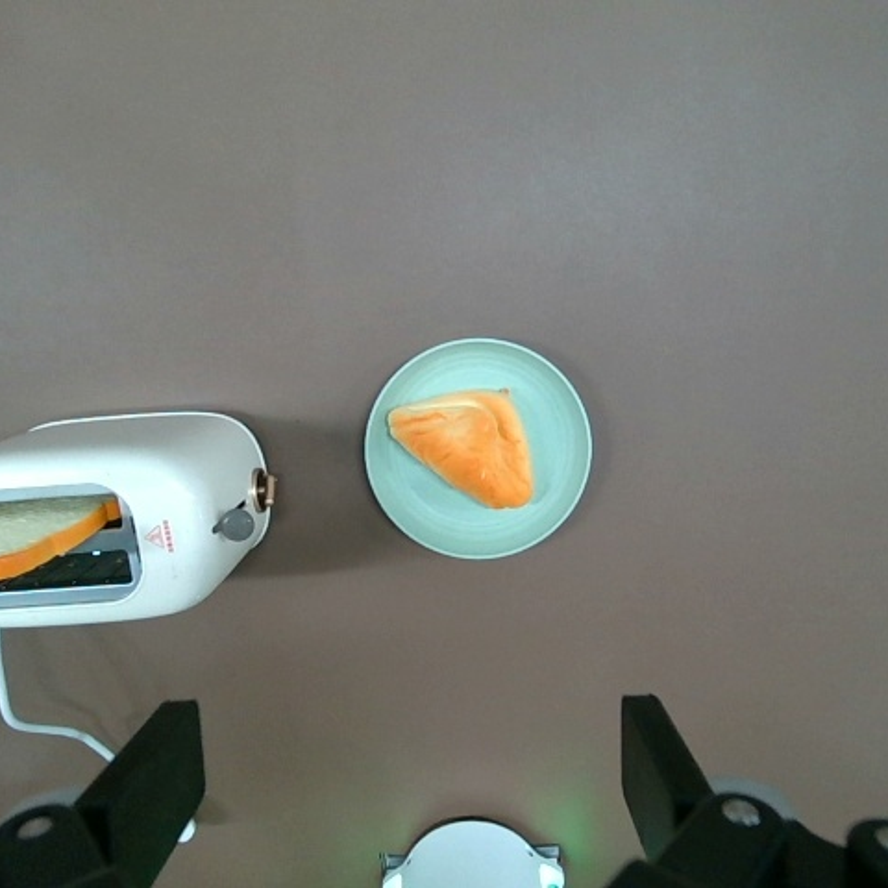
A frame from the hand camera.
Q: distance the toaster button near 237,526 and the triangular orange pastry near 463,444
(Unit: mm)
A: 195
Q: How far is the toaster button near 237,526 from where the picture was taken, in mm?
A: 517
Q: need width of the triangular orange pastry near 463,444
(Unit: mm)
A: 92
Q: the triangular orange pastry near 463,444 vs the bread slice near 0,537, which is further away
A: triangular orange pastry
